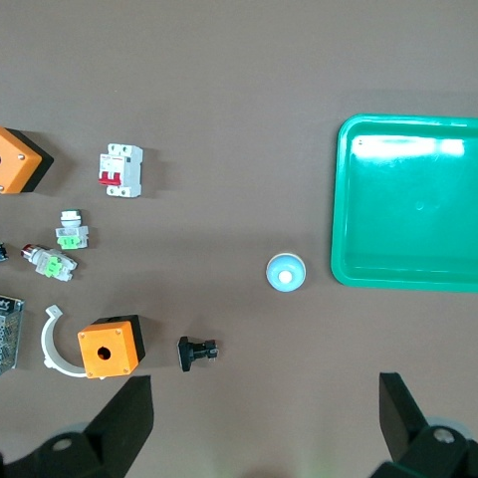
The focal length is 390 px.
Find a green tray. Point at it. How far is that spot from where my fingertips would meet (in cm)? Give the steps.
Where the fingertips would meet: pixel (265, 380), depth: about 16.4 cm
Green tray: pixel (444, 208), depth: about 61.4 cm
Forward = object depth - fingertip depth = 61.4 - 16.4 = 45.0 cm
Right of the fingertips: about 25.6 cm
Down from the fingertips: about -11.1 cm
Straight-line distance = sqrt(forward^2 + right^2 + down^2) = sqrt(45.0^2 + 25.6^2 + (-11.1)^2) = 52.9 cm
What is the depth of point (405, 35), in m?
0.577
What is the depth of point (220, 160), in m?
0.617
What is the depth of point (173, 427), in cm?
69.6
